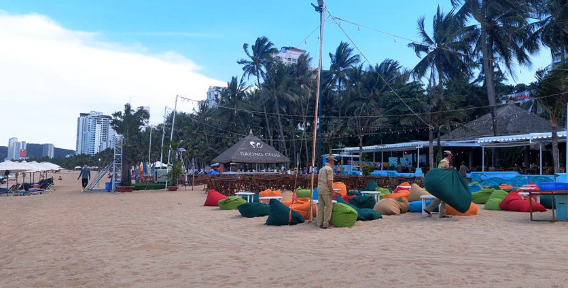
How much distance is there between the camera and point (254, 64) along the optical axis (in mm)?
47476

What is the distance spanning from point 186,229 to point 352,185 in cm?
1002

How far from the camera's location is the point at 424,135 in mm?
36243

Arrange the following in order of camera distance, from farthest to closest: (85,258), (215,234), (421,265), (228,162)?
1. (228,162)
2. (215,234)
3. (85,258)
4. (421,265)

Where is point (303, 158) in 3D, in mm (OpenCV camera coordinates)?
(1976, 1481, 47097)

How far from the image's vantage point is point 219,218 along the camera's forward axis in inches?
414

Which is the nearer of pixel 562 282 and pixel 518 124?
pixel 562 282

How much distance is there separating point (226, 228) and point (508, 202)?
260 inches

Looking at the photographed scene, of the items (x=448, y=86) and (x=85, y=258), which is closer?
(x=85, y=258)

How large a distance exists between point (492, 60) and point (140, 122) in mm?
37877

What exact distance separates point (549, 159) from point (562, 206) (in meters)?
20.1

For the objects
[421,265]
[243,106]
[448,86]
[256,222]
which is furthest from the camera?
[243,106]

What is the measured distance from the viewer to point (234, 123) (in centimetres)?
4643

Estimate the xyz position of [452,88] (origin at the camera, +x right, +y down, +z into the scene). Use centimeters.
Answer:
(1383, -453, 3750)

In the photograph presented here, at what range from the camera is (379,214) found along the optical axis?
986 centimetres

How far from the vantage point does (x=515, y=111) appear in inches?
1158

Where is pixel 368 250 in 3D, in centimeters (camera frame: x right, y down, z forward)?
(116, 145, 632)

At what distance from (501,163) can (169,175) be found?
19.4 m

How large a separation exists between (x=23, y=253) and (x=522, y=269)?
6476 millimetres

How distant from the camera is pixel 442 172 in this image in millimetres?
9291

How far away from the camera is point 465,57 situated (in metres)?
32.2

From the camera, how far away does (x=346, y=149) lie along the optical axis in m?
34.8

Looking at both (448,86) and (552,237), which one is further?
(448,86)
